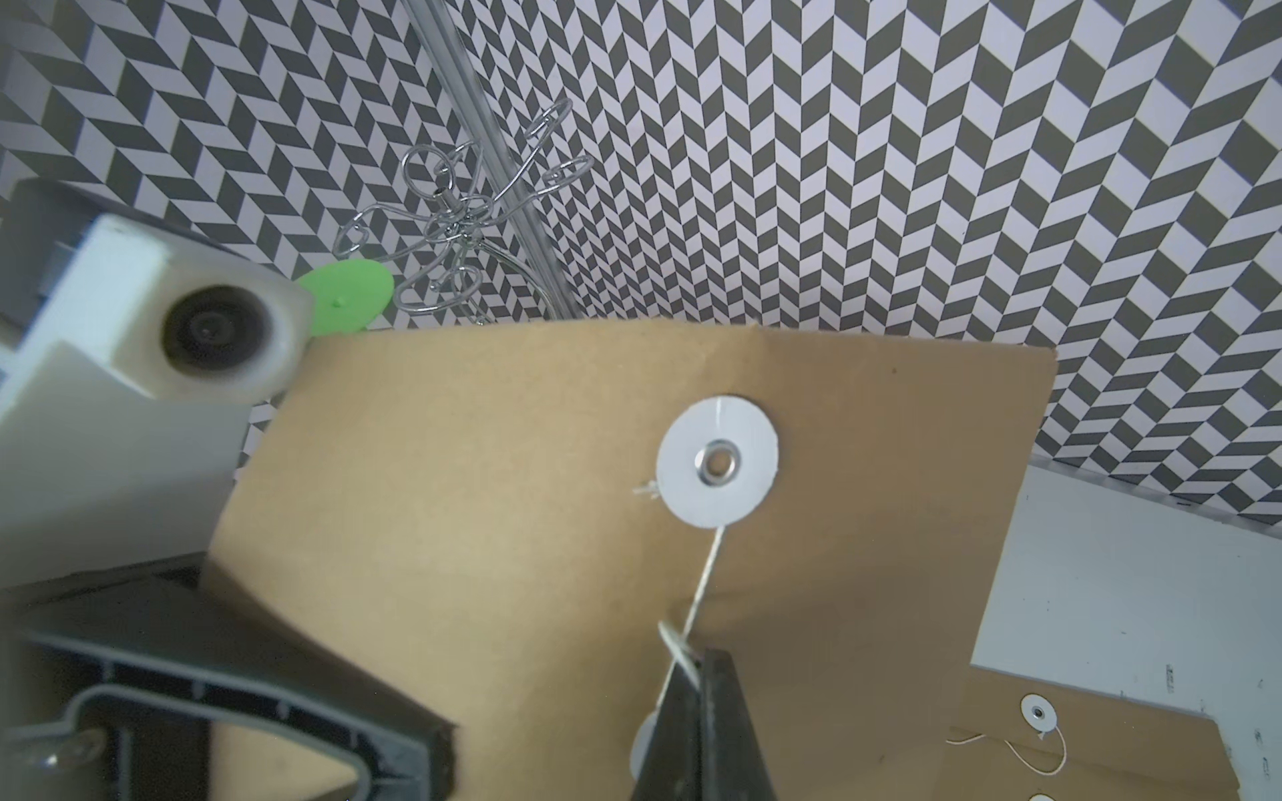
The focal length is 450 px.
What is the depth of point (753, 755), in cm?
6.7
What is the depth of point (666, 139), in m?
0.475
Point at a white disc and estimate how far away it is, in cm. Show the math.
Position in the image: (718, 452)
Opposite edges: (670, 509), (764, 414)
Apparent span = sqrt((764 - 670)^2 + (509 - 414)^2) = 134 px
Real span ≈ 2.3 cm
Distance from the camera = focal length * real span / apparent span = 450 * 2.3 / 134 = 7.7 cm
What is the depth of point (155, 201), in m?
0.396
